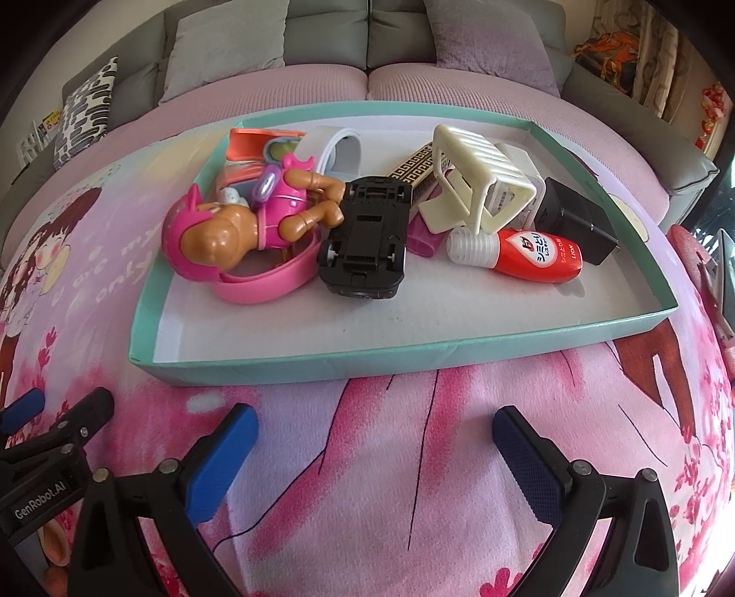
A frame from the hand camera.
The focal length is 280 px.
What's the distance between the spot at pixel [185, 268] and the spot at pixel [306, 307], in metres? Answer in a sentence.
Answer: The actual distance between the spot at pixel [185, 268] and the spot at pixel [306, 307] is close to 0.057 m.
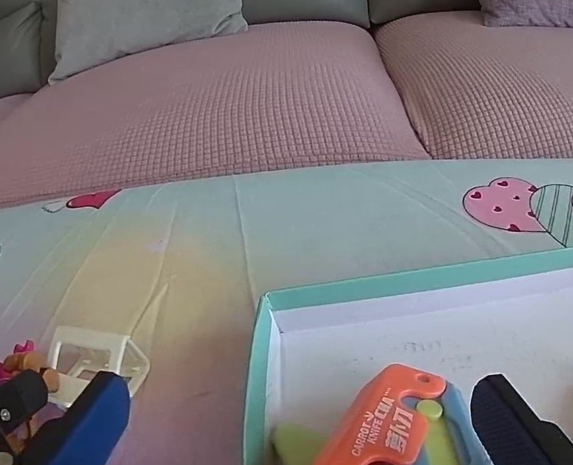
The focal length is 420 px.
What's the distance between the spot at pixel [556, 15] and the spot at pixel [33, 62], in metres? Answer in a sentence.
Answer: The actual distance between the spot at pixel [556, 15] and the spot at pixel [33, 62] is close to 1.153 m.
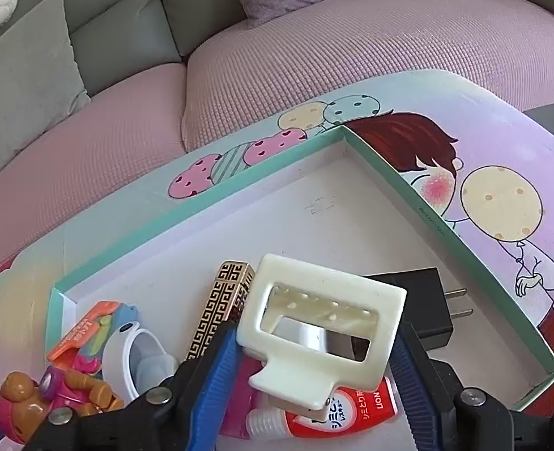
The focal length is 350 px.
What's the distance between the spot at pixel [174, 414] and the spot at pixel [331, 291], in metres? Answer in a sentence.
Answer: The actual distance between the spot at pixel [174, 414] and the spot at pixel [331, 291] is close to 0.060 m.
